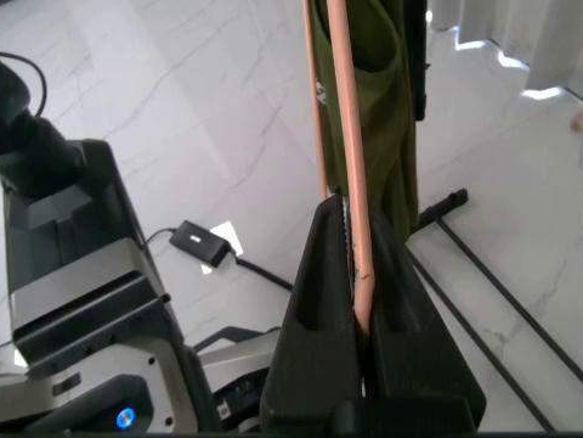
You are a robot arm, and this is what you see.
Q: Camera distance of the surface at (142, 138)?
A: I'd estimate 179.6 cm.
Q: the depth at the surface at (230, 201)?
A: I'd say 146.3 cm.
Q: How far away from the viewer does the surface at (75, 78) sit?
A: 224.5 cm.
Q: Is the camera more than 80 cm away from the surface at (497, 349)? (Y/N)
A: Y
